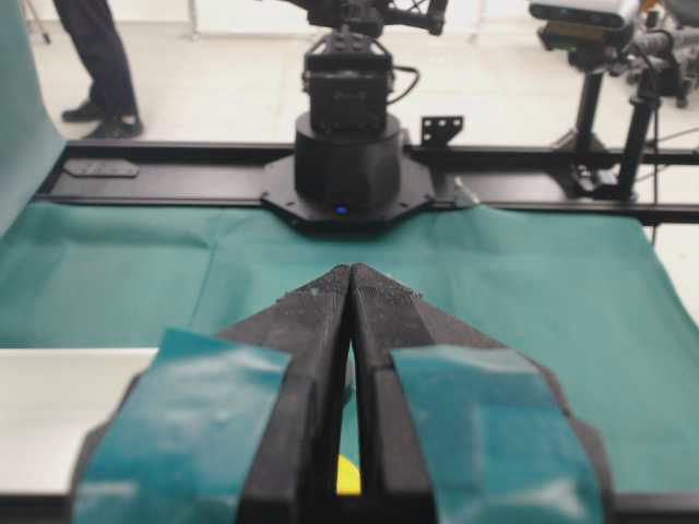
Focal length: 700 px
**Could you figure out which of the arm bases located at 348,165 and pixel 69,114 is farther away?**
Pixel 69,114.

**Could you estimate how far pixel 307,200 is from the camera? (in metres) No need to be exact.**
0.80 m.

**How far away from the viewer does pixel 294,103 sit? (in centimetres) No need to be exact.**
325 cm.

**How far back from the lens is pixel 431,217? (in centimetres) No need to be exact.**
79 cm.

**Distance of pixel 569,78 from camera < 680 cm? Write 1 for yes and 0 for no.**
1

